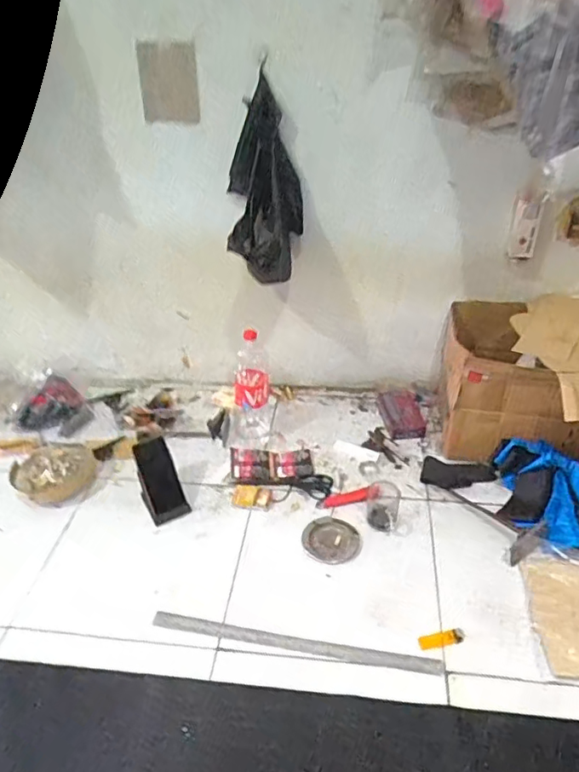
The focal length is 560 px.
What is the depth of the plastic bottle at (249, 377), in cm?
139.0
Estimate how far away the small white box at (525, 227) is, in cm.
132.3
